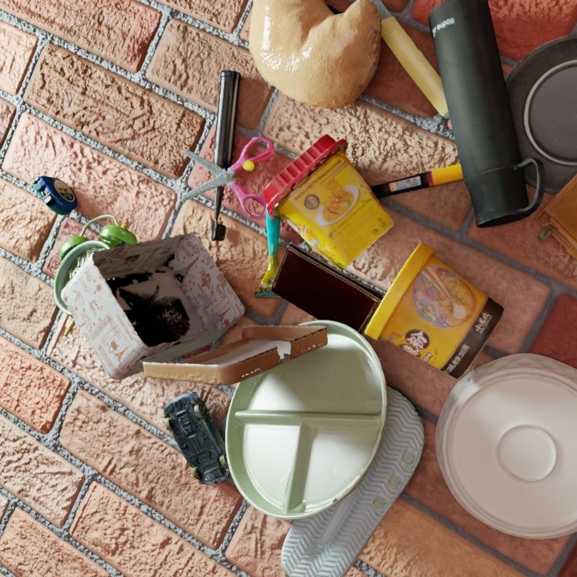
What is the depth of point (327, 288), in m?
0.837
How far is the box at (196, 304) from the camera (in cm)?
83.6
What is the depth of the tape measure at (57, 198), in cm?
98.2
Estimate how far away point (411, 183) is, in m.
0.848
